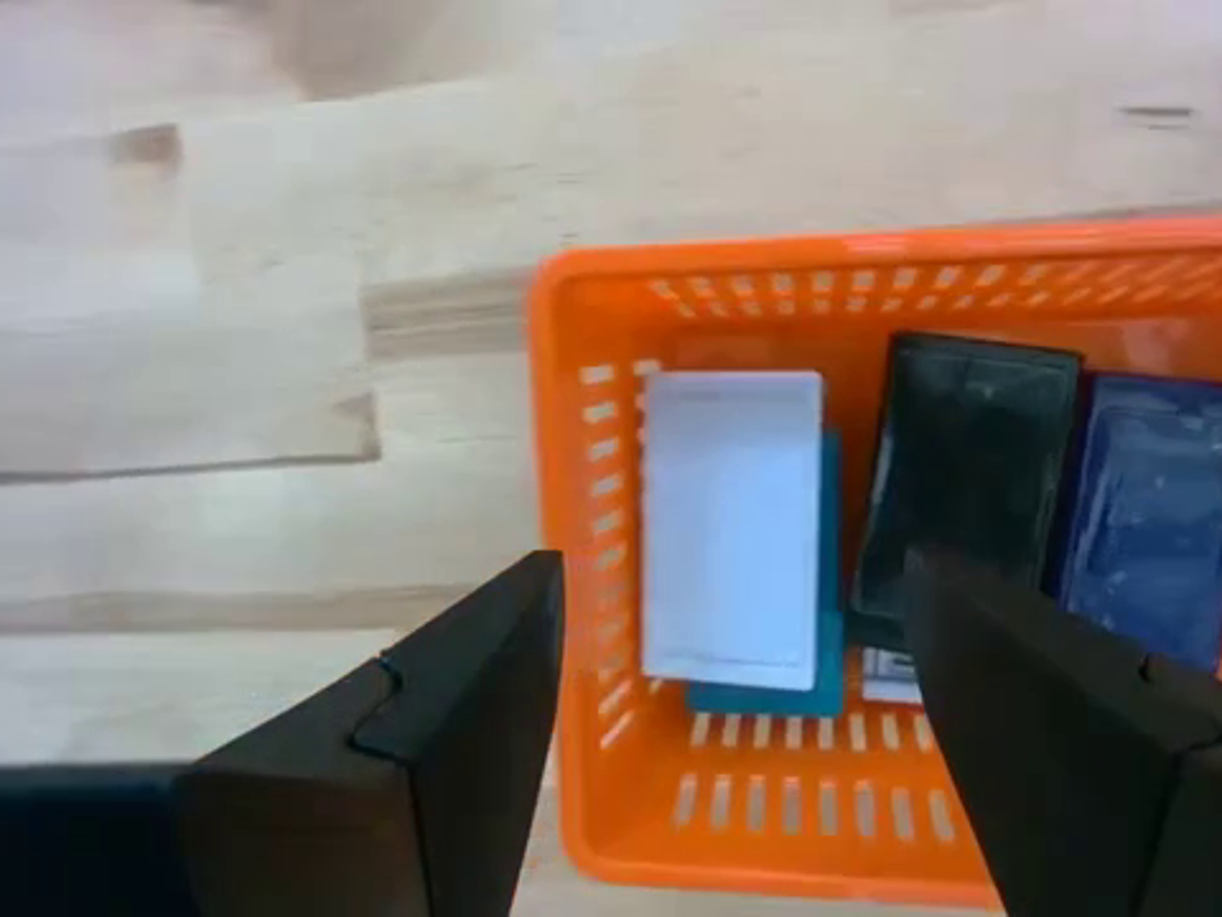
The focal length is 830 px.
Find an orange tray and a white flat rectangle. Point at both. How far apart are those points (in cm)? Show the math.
Orange tray: pixel (584, 485), depth: about 15.1 cm
White flat rectangle: pixel (731, 520), depth: about 16.3 cm
Difference in the image plane: about 2.9 cm
Depth difference = 16.3 - 15.1 = 1.2 cm
Total distance = sqrt(difference in the image plane^2 + depth difference^2) = sqrt(2.9^2 + 1.2^2) = 3.1 cm
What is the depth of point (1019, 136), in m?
0.177
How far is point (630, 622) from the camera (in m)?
0.170
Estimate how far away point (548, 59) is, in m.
0.190
